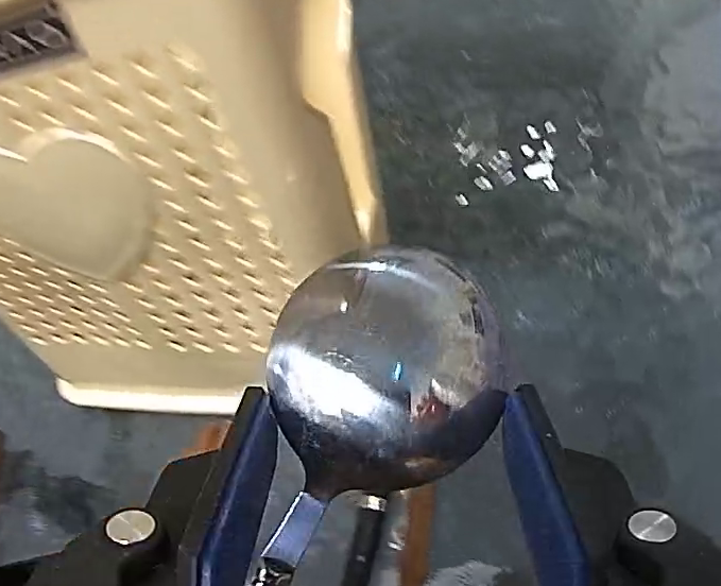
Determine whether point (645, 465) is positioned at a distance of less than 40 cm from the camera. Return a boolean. true
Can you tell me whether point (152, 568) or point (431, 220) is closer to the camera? point (152, 568)
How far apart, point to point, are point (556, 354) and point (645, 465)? ~4.9 cm
